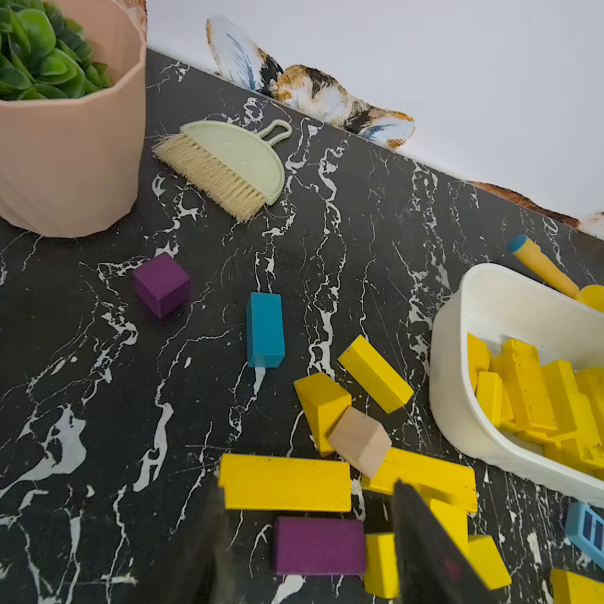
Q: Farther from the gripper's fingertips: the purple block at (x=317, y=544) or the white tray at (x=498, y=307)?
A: The white tray.
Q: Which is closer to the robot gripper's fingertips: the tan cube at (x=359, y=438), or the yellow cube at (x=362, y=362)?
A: The tan cube.
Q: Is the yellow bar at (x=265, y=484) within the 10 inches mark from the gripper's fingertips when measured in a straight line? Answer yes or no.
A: Yes.
